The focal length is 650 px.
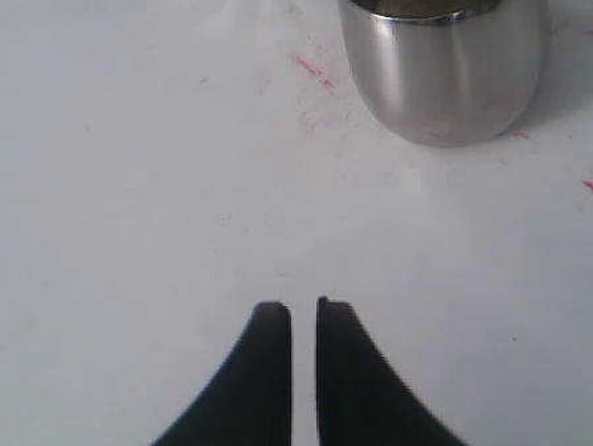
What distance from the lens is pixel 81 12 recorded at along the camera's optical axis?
524 mm

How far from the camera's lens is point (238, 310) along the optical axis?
1.105ft

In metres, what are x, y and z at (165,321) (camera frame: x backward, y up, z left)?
(-0.344, -0.051, 0.068)

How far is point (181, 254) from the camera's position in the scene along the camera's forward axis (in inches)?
14.41

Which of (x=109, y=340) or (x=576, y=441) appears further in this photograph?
(x=109, y=340)

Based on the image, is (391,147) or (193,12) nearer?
(391,147)

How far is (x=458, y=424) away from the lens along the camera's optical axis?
0.267m

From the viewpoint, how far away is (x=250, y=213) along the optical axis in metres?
0.370

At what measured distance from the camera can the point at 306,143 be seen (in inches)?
15.33

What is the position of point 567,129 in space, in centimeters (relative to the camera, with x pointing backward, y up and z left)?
(-34.8, 5.0, -14.4)

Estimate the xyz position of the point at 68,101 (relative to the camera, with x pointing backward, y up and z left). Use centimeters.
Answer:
(-46.6, 8.7, 16.4)

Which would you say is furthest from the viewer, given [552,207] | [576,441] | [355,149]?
[355,149]

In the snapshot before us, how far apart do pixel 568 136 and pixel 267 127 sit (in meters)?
0.172

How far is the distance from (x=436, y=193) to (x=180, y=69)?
0.212 meters

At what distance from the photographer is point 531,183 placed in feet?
1.099

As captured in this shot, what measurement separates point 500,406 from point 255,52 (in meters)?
0.280

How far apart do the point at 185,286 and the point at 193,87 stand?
0.156 m

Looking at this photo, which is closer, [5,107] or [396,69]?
[396,69]

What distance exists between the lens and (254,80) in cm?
43.2

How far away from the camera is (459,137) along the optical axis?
0.339 m

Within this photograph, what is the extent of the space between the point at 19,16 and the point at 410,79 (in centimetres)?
38.7

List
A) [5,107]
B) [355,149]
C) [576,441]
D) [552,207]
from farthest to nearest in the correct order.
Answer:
[5,107], [355,149], [552,207], [576,441]

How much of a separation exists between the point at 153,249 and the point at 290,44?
0.171 metres
